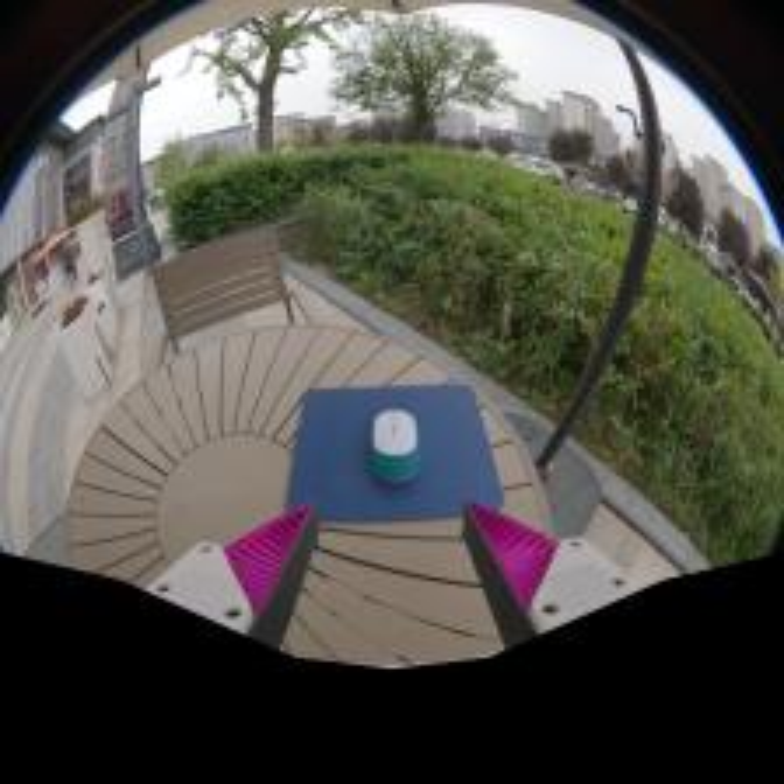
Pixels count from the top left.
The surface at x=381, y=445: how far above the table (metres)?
0.037 meters
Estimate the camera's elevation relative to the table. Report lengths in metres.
0.330 meters
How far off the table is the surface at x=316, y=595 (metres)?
0.000 meters
